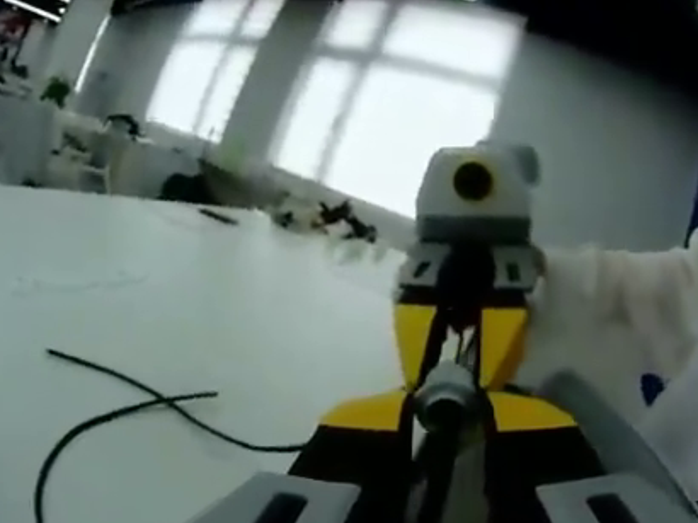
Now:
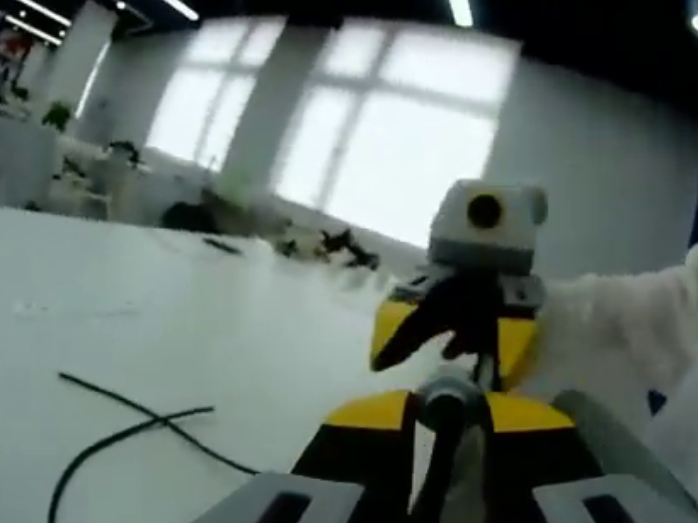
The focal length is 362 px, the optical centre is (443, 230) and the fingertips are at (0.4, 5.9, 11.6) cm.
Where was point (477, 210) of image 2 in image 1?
[464, 181]
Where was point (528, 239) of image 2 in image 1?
[527, 206]
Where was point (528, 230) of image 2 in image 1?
[527, 198]
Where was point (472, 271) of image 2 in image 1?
[467, 240]
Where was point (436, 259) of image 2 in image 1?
[425, 237]
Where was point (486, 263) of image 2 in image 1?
[477, 235]
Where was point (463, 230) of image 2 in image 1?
[451, 203]
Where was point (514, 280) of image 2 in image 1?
[508, 253]
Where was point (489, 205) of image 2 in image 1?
[477, 174]
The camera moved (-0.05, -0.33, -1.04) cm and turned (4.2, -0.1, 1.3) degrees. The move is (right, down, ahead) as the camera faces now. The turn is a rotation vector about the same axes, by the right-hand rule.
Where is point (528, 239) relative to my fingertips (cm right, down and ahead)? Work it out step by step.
In image 1: (527, 206)
Lens distortion: small
Without the rotation = (527, 206) rotated by (-4.2, 0.1, -1.3) degrees = (527, 231)
Shift in y = 231 - 239 = -8 px, too small to triangulate
Depth by eye ~ 24.8 cm
Right of the camera = (x - centre x) * depth / focal length = (528 - 443) * 24.8 / 362 = 5.8 cm
Down from the camera = (y - centre y) * depth / focal length = (239 - 230) * 24.8 / 362 = 0.6 cm
Offset = (right, down, depth) - fingertips = (5.8, 0.6, 24.8) - (0.4, 5.9, 11.6) = (5.4, -5.3, 13.2) cm
Between the fingers? no
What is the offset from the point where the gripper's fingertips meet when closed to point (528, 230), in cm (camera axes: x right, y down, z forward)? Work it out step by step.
In image 1: (527, 198)
Lens distortion: small
Without the rotation = (527, 198) rotated by (-4.2, 0.1, -1.3) degrees = (527, 223)
Shift in y = 223 - 230 = -7 px, too small to triangulate
Depth by eye ~ 24.9 cm
Right of the camera ~ 6.0 cm
Down from the camera ~ 0.0 cm
Offset = (right, down, depth) - fingertips = (6.0, 0.0, 24.9) - (0.4, 5.9, 11.6) = (5.6, -5.9, 13.3) cm
Between the fingers? no
